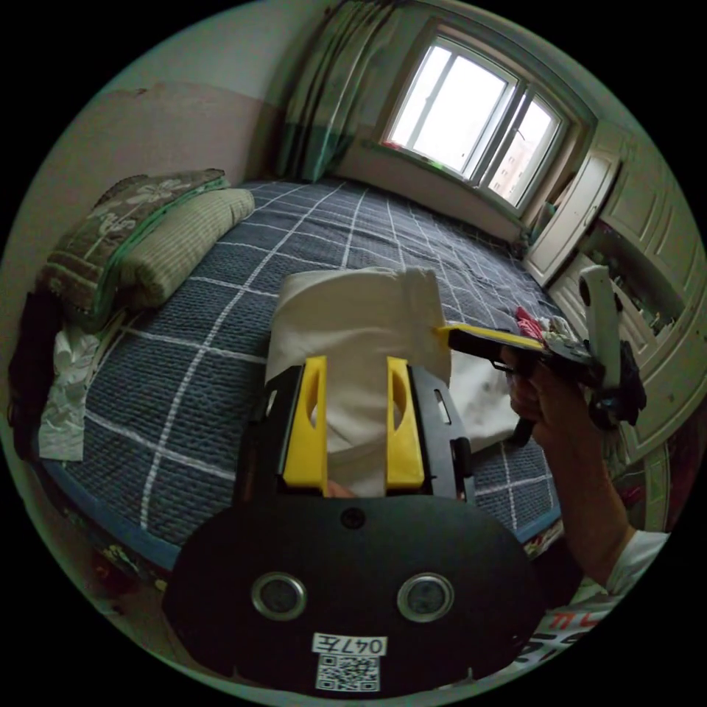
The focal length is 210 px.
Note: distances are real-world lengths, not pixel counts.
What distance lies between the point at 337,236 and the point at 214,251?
15.61 inches

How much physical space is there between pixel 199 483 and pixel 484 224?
238.2cm

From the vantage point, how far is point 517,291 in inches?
41.08

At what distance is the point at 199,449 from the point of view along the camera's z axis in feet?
0.636

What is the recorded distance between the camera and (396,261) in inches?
25.24

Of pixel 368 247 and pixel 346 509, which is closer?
pixel 346 509

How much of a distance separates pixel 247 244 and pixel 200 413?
1.502ft

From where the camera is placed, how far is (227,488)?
0.182 meters

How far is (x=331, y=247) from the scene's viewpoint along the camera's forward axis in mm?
569

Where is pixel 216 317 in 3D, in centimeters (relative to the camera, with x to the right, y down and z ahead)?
(-24.1, -7.3, 30.8)

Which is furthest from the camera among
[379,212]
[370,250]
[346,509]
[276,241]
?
[379,212]

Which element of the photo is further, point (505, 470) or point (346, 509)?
point (505, 470)

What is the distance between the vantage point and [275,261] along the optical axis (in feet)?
1.491

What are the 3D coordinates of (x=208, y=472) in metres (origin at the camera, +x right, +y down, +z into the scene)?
(-0.171, 0.130, 0.184)

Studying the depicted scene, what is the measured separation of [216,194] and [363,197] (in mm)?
1107

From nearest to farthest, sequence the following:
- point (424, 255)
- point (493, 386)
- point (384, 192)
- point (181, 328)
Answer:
point (181, 328), point (493, 386), point (424, 255), point (384, 192)

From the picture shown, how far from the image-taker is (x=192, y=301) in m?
0.313

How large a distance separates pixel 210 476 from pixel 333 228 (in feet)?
2.589

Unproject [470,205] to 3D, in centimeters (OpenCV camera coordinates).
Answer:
(101.8, -137.5, 137.1)

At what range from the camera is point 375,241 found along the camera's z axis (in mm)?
696

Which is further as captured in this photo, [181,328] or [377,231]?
[377,231]

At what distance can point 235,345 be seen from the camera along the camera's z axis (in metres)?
0.294

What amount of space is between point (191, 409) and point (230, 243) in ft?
1.505
